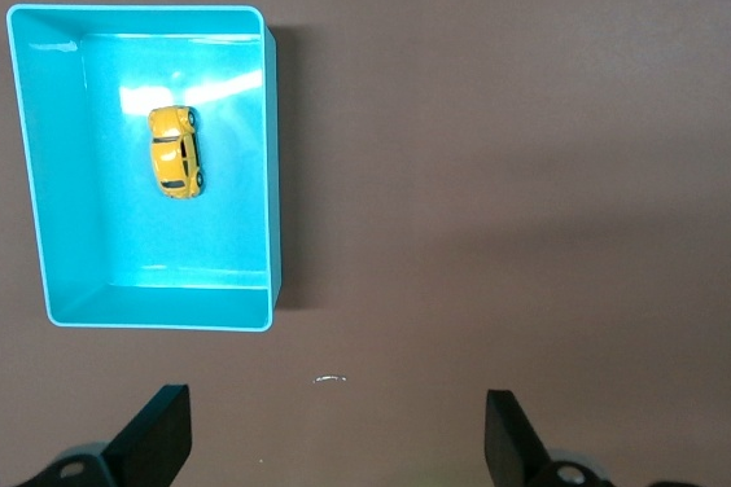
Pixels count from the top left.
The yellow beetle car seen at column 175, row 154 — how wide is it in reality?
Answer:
4.8 centimeters
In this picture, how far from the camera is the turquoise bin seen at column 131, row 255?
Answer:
61.9 centimeters
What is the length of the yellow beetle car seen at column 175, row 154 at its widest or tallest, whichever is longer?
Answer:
10.2 centimeters
